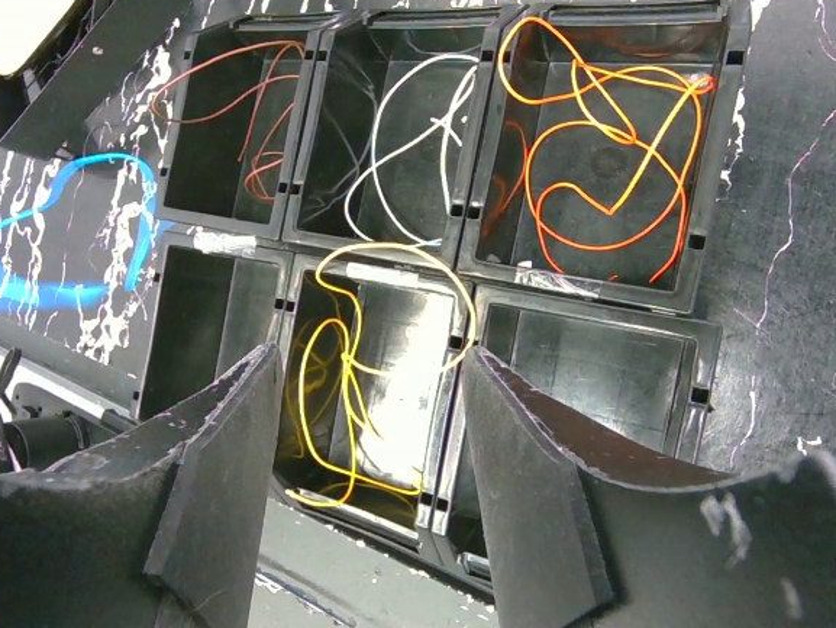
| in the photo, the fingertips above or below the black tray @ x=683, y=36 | Below. |
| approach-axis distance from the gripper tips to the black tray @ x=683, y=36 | 23.0 centimetres. |
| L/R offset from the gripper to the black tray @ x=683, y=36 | Right: 17.5 centimetres. |
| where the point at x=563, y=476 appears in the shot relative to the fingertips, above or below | Below. |
